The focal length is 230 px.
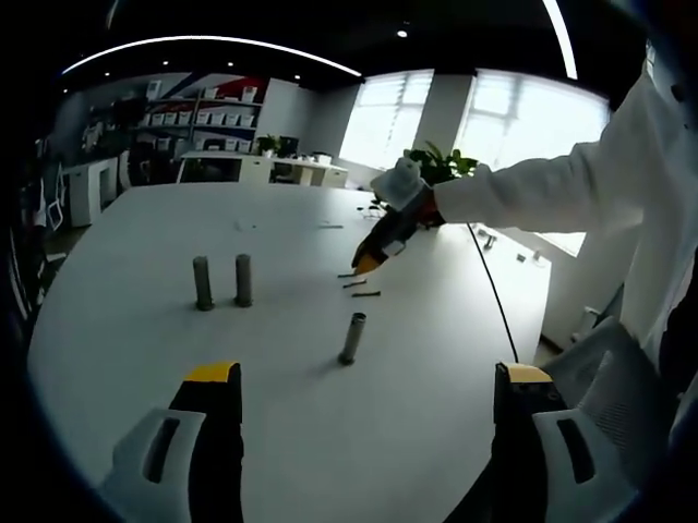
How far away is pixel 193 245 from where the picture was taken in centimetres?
34.7

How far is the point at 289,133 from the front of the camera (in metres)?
4.622

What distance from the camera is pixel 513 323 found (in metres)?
0.400

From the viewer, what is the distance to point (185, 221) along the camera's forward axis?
16.54 inches

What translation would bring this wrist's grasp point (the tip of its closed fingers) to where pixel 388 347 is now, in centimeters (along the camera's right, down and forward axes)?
(2.8, 4.2, 15.7)

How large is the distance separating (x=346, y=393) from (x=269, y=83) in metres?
5.915

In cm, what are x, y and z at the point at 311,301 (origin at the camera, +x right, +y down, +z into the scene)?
(-7.2, 4.9, 31.6)

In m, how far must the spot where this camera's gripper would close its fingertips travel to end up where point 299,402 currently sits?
0.107

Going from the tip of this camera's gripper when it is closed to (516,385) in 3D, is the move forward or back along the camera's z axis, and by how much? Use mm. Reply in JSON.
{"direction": "back", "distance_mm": 41}

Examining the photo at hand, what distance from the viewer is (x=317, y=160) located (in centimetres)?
365.4

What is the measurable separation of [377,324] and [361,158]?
394.1cm

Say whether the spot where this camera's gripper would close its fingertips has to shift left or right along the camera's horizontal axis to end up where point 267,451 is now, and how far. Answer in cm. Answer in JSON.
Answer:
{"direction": "left", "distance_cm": 7.7}

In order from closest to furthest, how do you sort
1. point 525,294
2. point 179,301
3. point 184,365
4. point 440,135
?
point 184,365 → point 179,301 → point 525,294 → point 440,135

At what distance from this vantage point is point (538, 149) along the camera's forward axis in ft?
5.408

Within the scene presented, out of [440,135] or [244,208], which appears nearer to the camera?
[244,208]

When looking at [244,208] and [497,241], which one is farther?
[497,241]

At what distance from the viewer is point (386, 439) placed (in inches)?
6.31

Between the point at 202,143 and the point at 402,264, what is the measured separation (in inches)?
208.43

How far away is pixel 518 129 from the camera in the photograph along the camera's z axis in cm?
175.8

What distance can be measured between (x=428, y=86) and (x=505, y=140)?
5.037ft

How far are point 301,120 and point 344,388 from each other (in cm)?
589.5

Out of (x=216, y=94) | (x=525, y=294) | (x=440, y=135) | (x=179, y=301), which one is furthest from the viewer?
(x=216, y=94)

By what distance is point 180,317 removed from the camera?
0.205 meters

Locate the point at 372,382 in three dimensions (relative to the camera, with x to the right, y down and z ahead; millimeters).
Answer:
(10, 121, 218)

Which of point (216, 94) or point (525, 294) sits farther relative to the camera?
point (216, 94)

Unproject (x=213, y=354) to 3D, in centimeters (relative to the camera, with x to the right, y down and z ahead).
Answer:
(-15.2, 9.0, 18.6)

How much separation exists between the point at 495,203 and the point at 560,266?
7.178 ft
